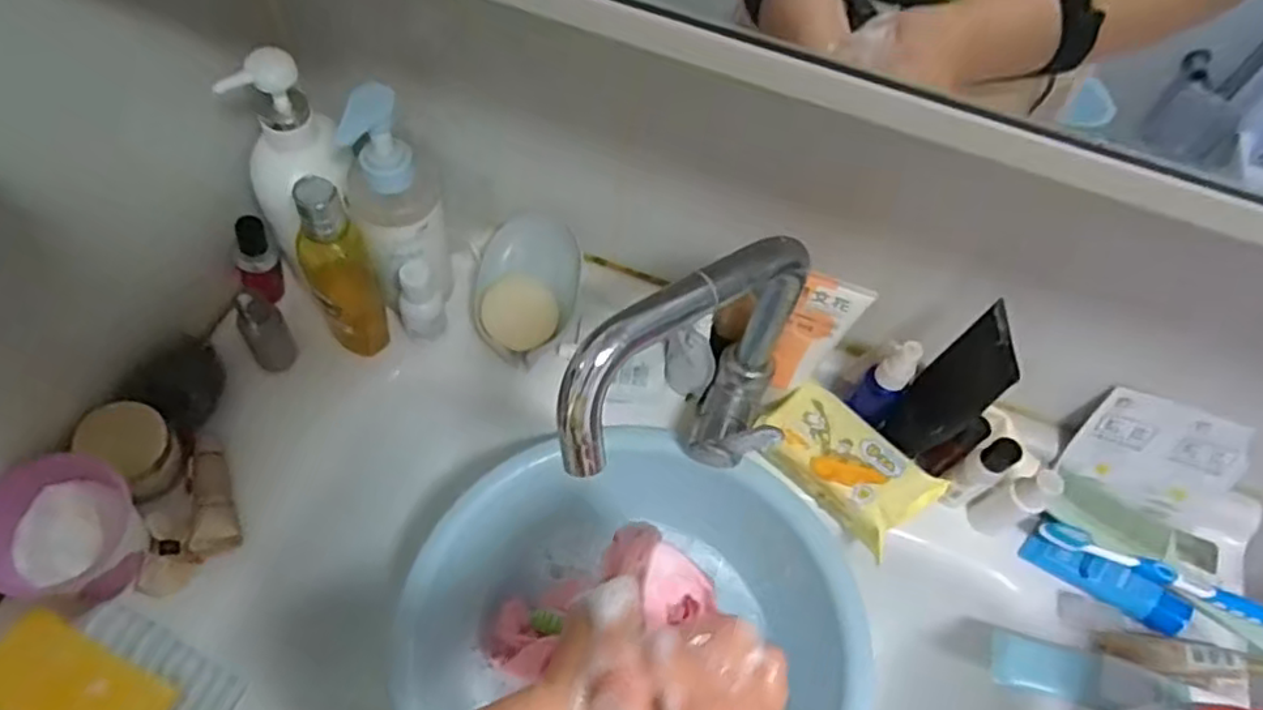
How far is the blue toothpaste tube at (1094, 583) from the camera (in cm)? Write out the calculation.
Opposite edges: (1027, 537), (1187, 625)
Physical size: about 13.2 cm
Size in the image = sqrt((1187 - 1027)^2 + (625 - 537)^2) = 183 px
Focal length: about 750 px
Distance from the camera = focal length * physical size / size in the image = 750 * 13.2 / 183 = 54.1 cm
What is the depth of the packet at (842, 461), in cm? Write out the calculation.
Opposite edges: (780, 398), (912, 519)
Physical size: about 13.3 cm
Size in the image = sqrt((912 - 780)^2 + (519 - 398)^2) = 179 px
Distance from the camera = focal length * physical size / size in the image = 750 * 13.3 / 179 = 55.7 cm
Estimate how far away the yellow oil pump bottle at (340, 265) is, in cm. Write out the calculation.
Opposite edges: (303, 176), (372, 356)
Physical size: about 13.9 cm
Size in the image = sqrt((372 - 303)^2 + (356 - 176)^2) = 193 px
Distance from the camera = focal length * physical size / size in the image = 750 * 13.9 / 193 = 54.0 cm
